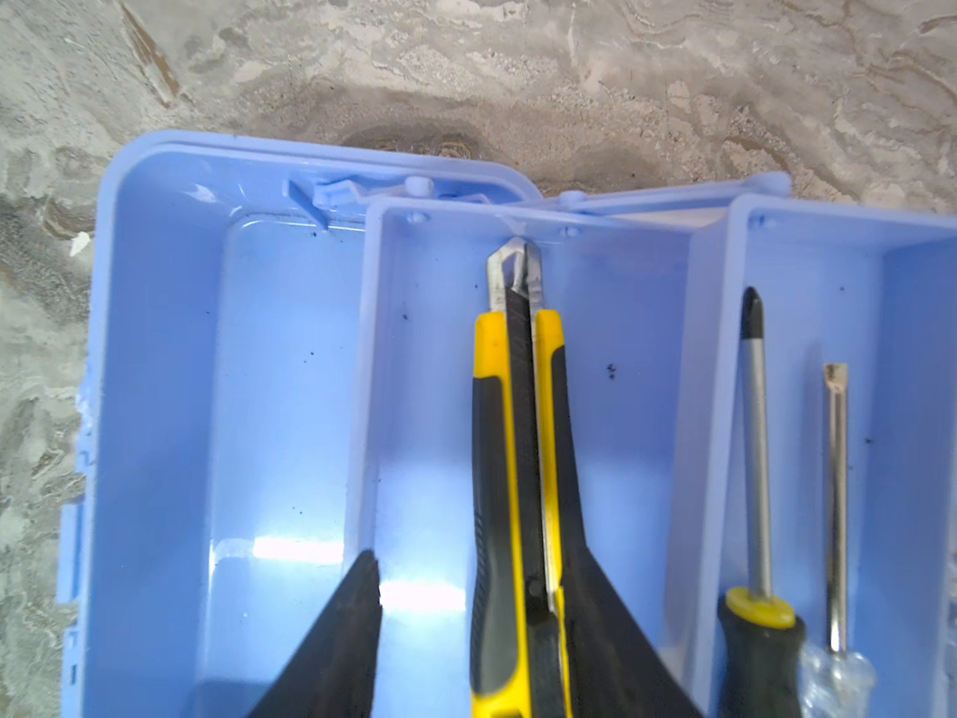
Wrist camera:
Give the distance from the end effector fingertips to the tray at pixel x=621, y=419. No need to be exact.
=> I'd put it at 7 cm.
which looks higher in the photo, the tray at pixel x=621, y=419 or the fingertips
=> In the photo, the tray at pixel x=621, y=419 appears higher than the fingertips.
